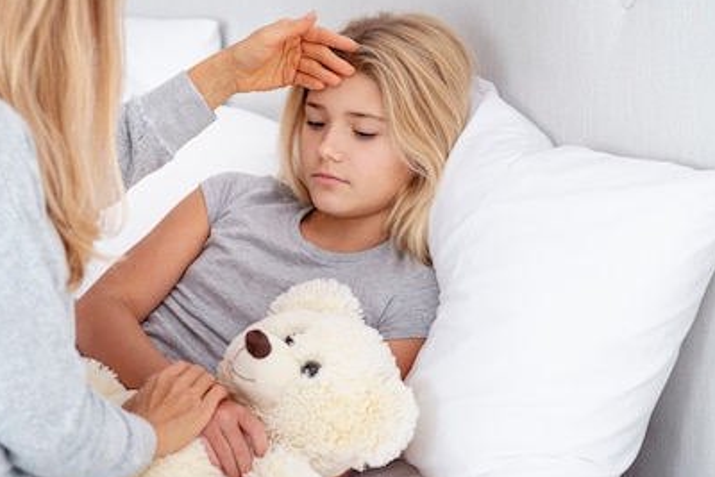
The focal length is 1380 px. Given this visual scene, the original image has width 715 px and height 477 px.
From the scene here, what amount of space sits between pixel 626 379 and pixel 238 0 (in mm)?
1193

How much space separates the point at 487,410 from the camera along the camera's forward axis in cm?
148

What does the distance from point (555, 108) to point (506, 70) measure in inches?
4.7

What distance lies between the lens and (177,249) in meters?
1.77

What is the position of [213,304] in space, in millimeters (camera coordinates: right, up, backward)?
(-180, -83, -1729)

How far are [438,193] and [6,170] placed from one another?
2.32ft

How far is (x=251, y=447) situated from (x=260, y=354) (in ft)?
0.32

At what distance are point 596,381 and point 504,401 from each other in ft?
0.32

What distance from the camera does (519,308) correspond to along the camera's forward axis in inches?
58.5

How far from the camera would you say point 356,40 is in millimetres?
1780

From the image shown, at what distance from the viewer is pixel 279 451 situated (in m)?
1.41

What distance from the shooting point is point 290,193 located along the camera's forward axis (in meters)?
1.85

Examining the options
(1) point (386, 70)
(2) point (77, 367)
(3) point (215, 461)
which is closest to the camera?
(2) point (77, 367)

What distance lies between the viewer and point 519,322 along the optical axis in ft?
4.86

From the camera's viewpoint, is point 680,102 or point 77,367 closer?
point 77,367

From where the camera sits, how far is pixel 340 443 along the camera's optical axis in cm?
142

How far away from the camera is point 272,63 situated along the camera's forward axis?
175cm

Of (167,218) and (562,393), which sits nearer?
(562,393)

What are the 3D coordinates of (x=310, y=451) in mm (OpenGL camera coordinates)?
(-49, -220, -1435)

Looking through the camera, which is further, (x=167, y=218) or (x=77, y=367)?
(x=167, y=218)

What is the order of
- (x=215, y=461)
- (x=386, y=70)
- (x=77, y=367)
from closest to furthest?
1. (x=77, y=367)
2. (x=215, y=461)
3. (x=386, y=70)

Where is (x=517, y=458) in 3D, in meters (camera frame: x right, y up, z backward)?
(0.17, -0.23, -1.47)

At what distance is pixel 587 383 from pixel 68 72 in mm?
634
